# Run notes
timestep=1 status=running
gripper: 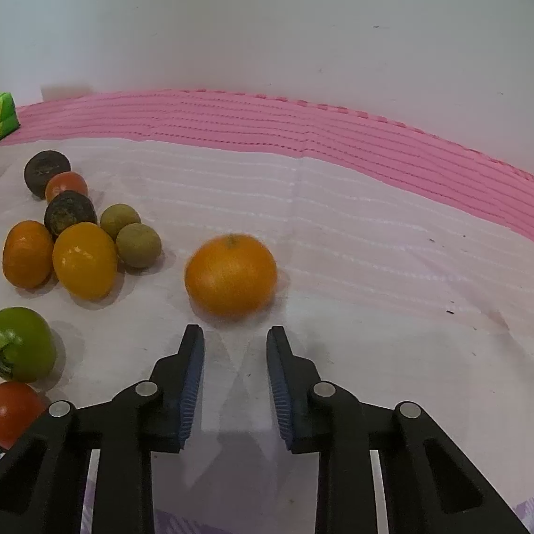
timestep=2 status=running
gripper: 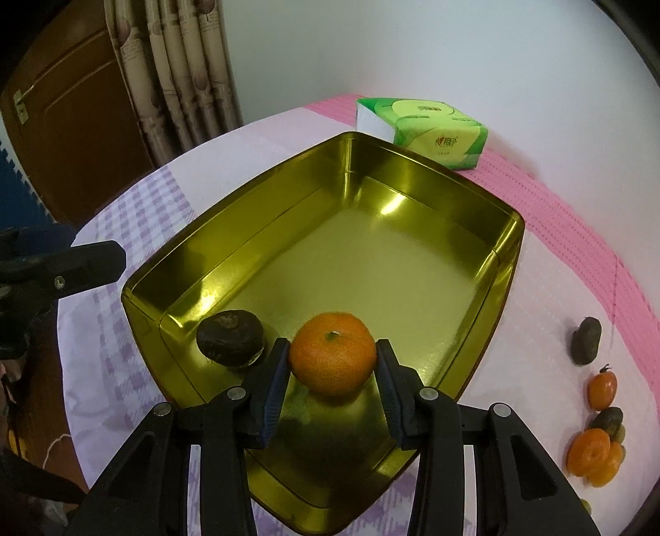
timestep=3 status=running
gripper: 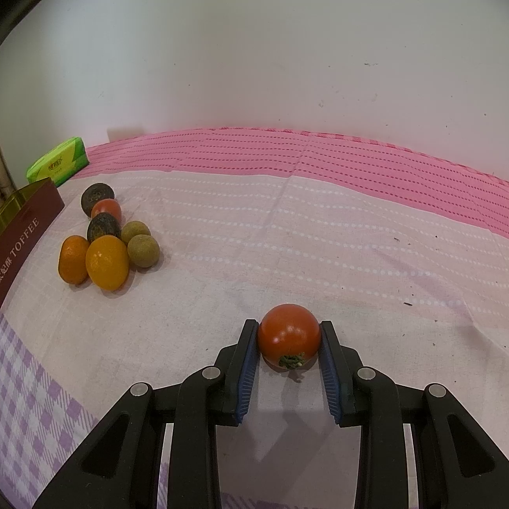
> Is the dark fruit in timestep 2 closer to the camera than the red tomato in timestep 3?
no
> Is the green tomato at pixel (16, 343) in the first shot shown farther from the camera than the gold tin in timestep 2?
no
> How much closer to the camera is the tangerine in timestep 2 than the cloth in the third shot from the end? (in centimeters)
7.4 cm
